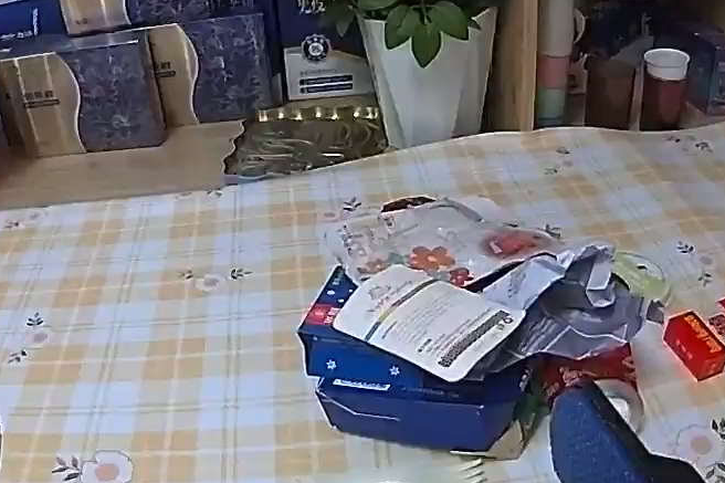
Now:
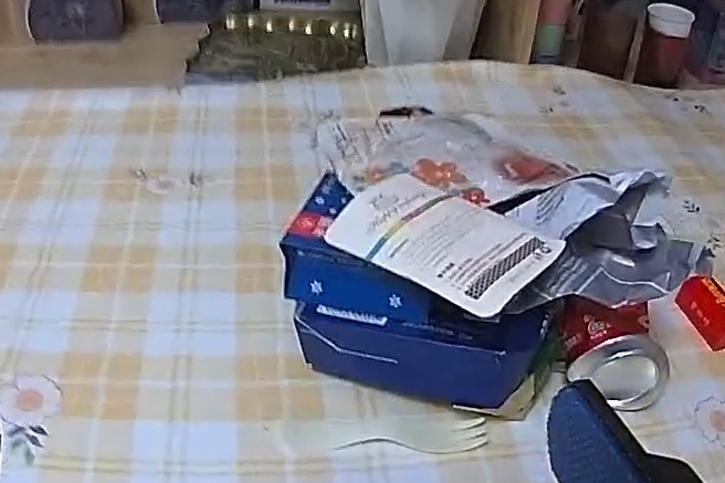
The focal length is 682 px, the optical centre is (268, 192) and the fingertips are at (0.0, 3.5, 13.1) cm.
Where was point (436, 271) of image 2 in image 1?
[417, 347]
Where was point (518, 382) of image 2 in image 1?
[504, 429]
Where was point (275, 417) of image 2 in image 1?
[307, 471]
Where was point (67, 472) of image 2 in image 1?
out of view
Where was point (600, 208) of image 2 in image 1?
[554, 280]
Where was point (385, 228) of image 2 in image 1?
[378, 314]
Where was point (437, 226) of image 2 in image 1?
[420, 308]
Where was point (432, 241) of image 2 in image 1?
[415, 322]
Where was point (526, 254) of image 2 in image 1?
[492, 326]
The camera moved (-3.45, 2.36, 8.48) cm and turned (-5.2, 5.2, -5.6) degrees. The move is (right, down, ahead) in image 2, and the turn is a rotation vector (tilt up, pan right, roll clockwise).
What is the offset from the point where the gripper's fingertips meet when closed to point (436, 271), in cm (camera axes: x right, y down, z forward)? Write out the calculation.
In image 1: (417, 347)
Lens distortion: small
Without the rotation = (417, 347) rotated by (5.2, -5.2, 5.6) degrees = (339, 292)
Disparity in x = 339 - 436 = -97 px
Pixels from centre = 339 - 268 = 71 px
Depth = (focal length * move right - pixels from centre * move ahead) / disparity = (682 * (-3.45) - 71 * 8.48) / (-97) = (-2352.9 - 602.08) / (-97) = -2954.98 / (-97) = 30.5 cm
Right of the camera ~ 7.7 cm
Down from the camera ~ 3.6 cm
From the fingertips = (right, down, depth) - fingertips = (7.7, 3.6, 30.5) - (0.0, 3.5, 13.1) = (7.7, 0.1, 17.4) cm
Between the fingers? no
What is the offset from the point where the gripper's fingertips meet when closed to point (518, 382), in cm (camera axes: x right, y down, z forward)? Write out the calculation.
In image 1: (504, 429)
Lens distortion: noticeable, but triangulation still works here
Without the rotation = (504, 429) rotated by (5.2, -5.2, 5.6) degrees = (411, 374)
Disparity in x = 411 - 518 = -107 px
Pixels from centre = 411 - 268 = 143 px
Depth = (focal length * move right - pixels from centre * move ahead) / disparity = (682 * (-3.45) - 143 * 8.48) / (-107) = (-2352.9 - 1212.64) / (-107) = -3565.54 / (-107) = 33.3 cm
Right of the camera ~ 13.2 cm
Down from the camera ~ 10.0 cm
From the fingertips = (right, down, depth) - fingertips = (13.2, 10.0, 33.3) - (0.0, 3.5, 13.1) = (13.2, 6.5, 20.2) cm
Between the fingers? no
